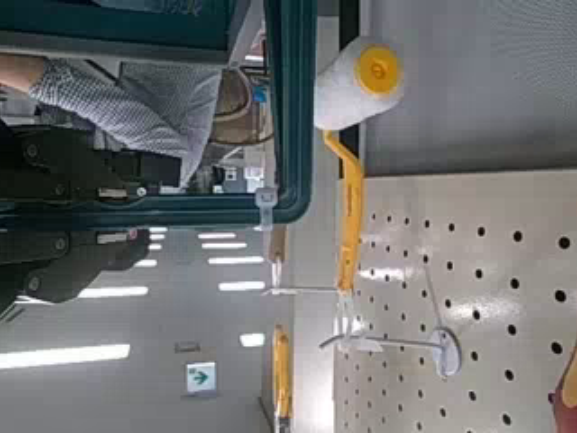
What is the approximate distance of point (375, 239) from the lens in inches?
15.69

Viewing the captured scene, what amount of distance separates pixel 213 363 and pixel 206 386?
0.717 ft

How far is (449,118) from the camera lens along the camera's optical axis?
338mm

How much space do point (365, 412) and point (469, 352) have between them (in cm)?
19.5

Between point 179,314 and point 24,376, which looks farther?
point 179,314

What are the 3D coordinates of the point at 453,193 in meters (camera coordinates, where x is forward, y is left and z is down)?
(0.289, -0.121, -0.017)

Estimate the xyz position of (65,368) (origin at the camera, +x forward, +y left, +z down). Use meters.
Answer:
(3.098, 1.799, 1.234)

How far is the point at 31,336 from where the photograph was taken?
131.52 inches

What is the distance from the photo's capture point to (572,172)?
204 mm

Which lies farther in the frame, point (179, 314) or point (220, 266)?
point (220, 266)

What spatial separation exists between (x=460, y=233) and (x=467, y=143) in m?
0.081

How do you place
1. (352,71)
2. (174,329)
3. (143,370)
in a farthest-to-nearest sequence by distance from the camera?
1. (174,329)
2. (143,370)
3. (352,71)

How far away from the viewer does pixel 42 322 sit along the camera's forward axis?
11.369 feet

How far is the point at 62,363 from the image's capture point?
312.6 centimetres

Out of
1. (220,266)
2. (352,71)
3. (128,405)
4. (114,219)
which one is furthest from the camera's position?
(220,266)

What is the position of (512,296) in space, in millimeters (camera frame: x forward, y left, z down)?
(239, -137, 49)

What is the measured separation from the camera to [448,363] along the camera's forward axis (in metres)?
0.292

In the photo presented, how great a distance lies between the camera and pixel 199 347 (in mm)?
3379

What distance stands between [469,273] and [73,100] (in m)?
0.906

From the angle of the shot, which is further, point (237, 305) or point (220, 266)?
point (220, 266)

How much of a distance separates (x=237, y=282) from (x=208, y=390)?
4.027 ft

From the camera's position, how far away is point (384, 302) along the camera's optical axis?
0.382 metres

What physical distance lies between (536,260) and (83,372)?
141.86 inches
